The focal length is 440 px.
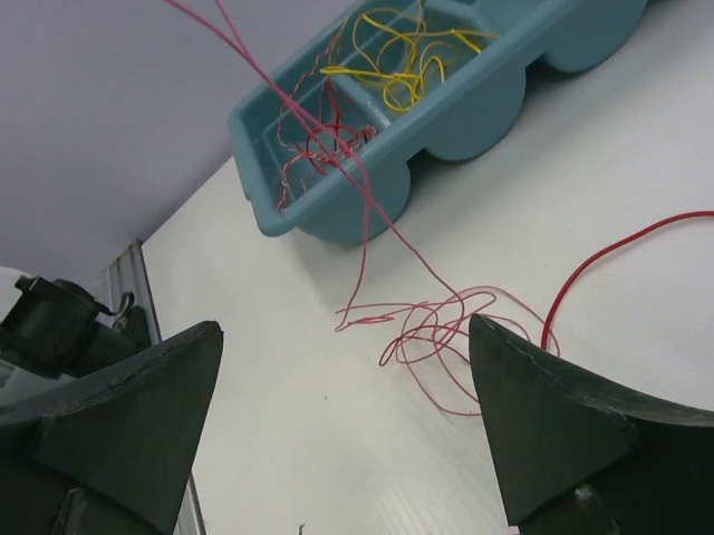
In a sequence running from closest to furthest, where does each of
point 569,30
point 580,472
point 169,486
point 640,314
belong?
1. point 580,472
2. point 169,486
3. point 640,314
4. point 569,30

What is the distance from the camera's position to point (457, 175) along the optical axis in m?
0.393

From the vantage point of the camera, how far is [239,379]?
1.316 ft

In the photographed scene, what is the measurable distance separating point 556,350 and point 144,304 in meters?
0.515

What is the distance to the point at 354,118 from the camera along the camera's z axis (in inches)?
18.30

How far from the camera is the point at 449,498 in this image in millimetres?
246

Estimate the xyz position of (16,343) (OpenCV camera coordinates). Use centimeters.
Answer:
(-31.7, 6.8, 40.3)

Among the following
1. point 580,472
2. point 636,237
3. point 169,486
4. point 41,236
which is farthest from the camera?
point 41,236

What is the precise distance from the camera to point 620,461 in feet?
0.204

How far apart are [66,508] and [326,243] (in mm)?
378

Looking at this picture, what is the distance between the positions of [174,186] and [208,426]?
1.519 ft

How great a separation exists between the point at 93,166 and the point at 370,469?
2.034 ft

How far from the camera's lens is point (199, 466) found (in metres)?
0.368

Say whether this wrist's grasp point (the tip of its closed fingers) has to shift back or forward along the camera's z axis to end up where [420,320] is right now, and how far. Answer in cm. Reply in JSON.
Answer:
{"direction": "forward", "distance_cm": 17.8}

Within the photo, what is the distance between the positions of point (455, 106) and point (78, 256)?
66.0 cm

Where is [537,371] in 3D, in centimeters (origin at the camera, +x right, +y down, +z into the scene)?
(3.8, 2.1, 9.3)

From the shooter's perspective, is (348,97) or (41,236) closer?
(348,97)

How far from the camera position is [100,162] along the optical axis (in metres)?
0.656

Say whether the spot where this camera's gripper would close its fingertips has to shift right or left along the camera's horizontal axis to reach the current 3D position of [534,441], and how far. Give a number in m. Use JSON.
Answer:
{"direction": "right", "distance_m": 0.042}

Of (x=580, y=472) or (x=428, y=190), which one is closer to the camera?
(x=580, y=472)

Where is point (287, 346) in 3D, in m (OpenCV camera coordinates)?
(-0.063, 0.067, 0.392)

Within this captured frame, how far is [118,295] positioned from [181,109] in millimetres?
295

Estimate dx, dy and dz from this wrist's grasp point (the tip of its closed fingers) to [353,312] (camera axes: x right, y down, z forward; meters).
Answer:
(0.000, 0.016, 0.221)

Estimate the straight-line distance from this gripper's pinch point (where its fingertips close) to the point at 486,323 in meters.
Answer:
0.047

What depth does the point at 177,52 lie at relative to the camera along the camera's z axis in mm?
628

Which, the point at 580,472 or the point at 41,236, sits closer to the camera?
the point at 580,472

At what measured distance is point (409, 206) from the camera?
40.6 centimetres
